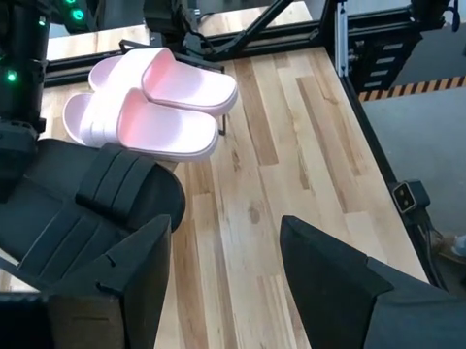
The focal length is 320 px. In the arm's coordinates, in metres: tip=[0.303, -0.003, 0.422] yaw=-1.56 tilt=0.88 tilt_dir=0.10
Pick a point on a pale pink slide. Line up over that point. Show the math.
Pale pink slide: pixel (183, 86)
Where the gripper would land: (239, 332)
Gap right in the image: about -0.070 m
Gap up in the image: about 0.343 m
Image right, in the arm's axes = (cos(yaw), sin(yaw)) = (cos(-1.56), sin(-1.56)) = (0.011, -1.000)
Image up, in the arm's axes = (-sin(yaw), cos(yaw)) = (1.000, 0.011)
Move = gap right * image right + gap up * image up = -0.070 * (0.011, -1.000) + 0.343 * (1.000, 0.011) = (0.342, 0.074) m
Target = tip + move = (0.303, -0.003) + (0.342, 0.074) = (0.645, 0.071) m
Distance to move = sqrt(0.342^2 + 0.074^2) = 0.350 m
Lined up before moving (within 0.02 m)? 0.350 >= 0.02, so no
